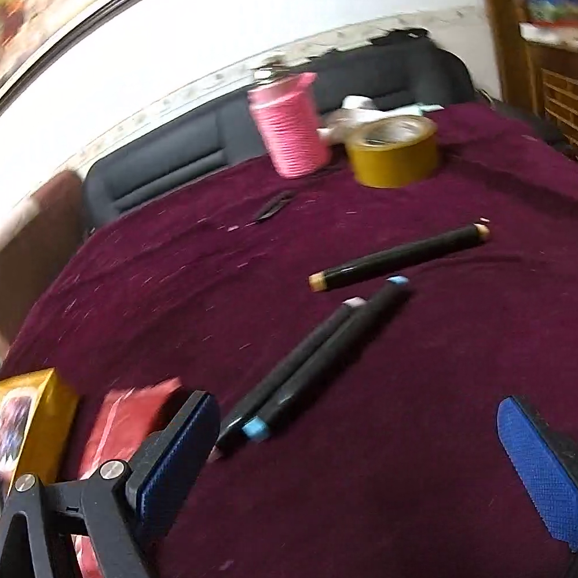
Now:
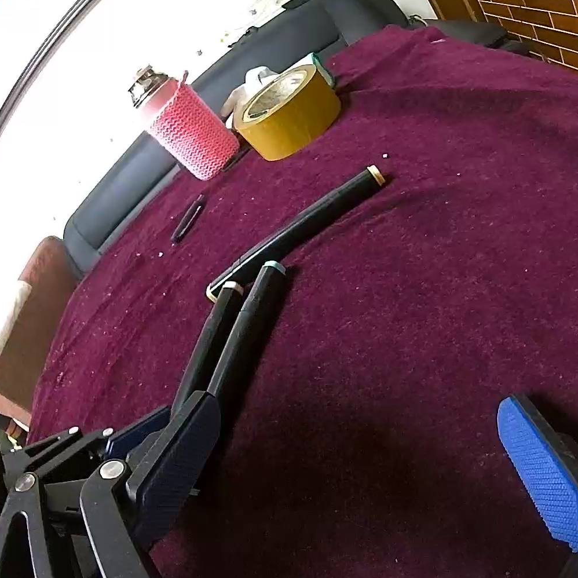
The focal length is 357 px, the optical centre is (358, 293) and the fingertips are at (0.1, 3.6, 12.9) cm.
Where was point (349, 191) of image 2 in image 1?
[460, 239]
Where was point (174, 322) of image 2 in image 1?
[255, 293]
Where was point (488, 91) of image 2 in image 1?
[571, 199]
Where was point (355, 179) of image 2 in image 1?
[464, 230]
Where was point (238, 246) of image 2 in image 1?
[338, 248]
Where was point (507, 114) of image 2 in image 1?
out of view
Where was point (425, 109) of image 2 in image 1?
[518, 194]
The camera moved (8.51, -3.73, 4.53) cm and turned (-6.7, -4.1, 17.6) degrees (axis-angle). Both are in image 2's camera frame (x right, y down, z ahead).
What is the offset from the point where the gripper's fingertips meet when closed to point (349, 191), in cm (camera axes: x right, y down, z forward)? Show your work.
Match in image 1: (460, 239)
Lens distortion: small
Corrected for the turn = (460, 239) rotated by (6.7, 4.1, -17.6) degrees = (462, 160)
Disparity in x = 462 - 349 = 113 px
Pixels from centre = 462 - 358 = 104 px
Depth = (focal length * move right - pixels from centre * move ahead) / disparity = (357 * 8.51 - 104 * 4.53) / 113 = (3038.07 - 471.12) / 113 = 2566.95 / 113 = 22.7 cm
Right of the camera ~ -0.6 cm
Down from the camera ~ -6.7 cm
From the fingertips = (right, down, depth) - fingertips = (-0.6, -6.7, 22.7) - (0.1, 3.6, 12.9) = (-0.7, -10.3, 9.8) cm
If I closed now, would that point be between the fingertips? no
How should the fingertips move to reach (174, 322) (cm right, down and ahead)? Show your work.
Match in image 1: (255, 293)
Lens distortion: too large to triangulate
Estimated depth ~ 27.2 cm
Right of the camera ~ -15.5 cm
Down from the camera ~ 2.5 cm
From the fingertips = (right, down, depth) - fingertips = (-15.5, 2.5, 27.2) - (0.1, 3.6, 12.9) = (-15.6, -1.1, 14.3) cm
If I closed now, would that point be between the fingertips? no
